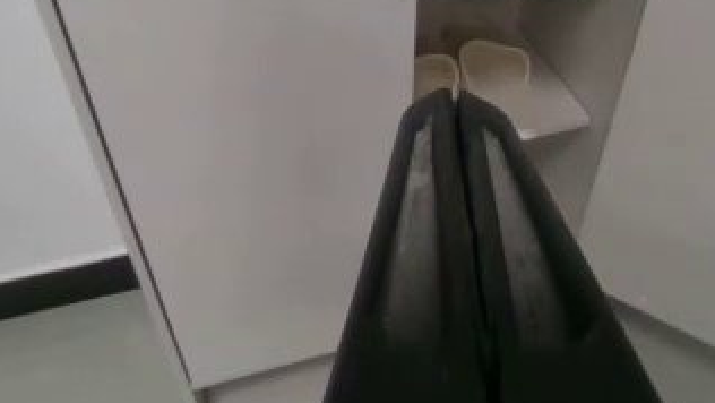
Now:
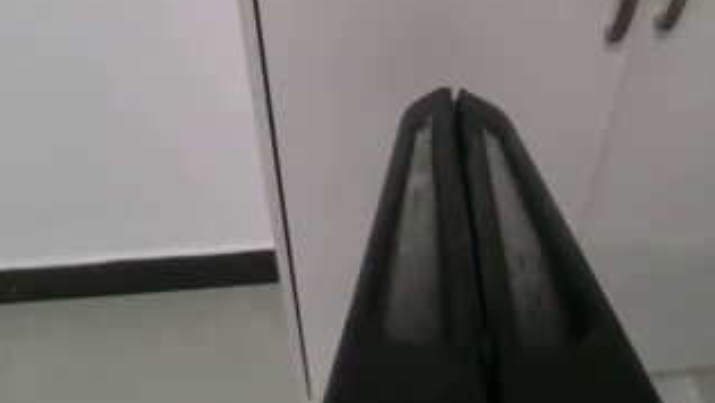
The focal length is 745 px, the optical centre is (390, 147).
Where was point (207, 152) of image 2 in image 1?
[54, 163]
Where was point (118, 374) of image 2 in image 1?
out of view
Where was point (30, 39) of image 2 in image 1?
out of view
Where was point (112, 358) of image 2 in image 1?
out of view
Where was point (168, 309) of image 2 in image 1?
[40, 331]
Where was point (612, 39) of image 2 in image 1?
out of view
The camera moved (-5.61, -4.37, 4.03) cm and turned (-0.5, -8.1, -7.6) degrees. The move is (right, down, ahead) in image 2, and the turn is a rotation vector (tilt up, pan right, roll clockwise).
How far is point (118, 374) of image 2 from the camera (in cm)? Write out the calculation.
In image 1: out of view, so can't triangulate
Estimated depth ~ 107.8 cm
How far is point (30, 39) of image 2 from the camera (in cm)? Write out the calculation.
In image 1: out of view, so can't triangulate
Estimated depth ~ 84.4 cm
